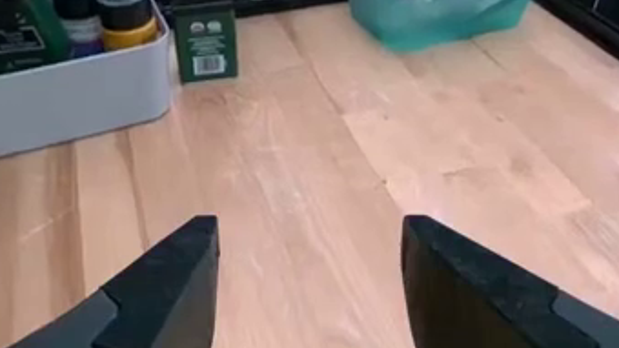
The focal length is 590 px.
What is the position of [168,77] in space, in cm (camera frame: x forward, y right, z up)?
(52.6, -13.0, 8.9)

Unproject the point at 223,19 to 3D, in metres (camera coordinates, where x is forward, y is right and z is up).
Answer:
(0.533, -0.081, 0.144)

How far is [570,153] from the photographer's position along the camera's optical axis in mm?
505

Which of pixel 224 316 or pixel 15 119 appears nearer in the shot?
pixel 224 316

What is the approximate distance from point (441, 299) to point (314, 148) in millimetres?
416

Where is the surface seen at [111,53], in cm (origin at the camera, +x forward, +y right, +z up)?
(46.8, -16.4, 10.0)

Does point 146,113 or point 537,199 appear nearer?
point 537,199

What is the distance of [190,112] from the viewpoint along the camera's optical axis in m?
0.54

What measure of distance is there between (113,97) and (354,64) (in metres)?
0.24

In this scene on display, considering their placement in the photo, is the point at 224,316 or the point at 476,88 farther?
the point at 476,88

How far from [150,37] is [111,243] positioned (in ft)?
0.61

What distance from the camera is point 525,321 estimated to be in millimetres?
70

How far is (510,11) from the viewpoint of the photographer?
25.27 inches

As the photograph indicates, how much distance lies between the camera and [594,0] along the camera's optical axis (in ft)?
5.24

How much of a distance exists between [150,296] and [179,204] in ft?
1.27

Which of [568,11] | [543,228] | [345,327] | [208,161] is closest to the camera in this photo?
[345,327]

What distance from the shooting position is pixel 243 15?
673 millimetres

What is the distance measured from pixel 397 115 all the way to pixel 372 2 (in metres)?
0.15

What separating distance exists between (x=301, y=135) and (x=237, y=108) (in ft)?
0.23

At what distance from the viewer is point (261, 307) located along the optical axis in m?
0.39

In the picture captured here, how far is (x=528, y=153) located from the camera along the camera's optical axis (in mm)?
504

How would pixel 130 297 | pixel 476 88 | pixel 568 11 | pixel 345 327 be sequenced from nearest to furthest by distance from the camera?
pixel 130 297 → pixel 345 327 → pixel 476 88 → pixel 568 11

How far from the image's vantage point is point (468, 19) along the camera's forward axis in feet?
2.06
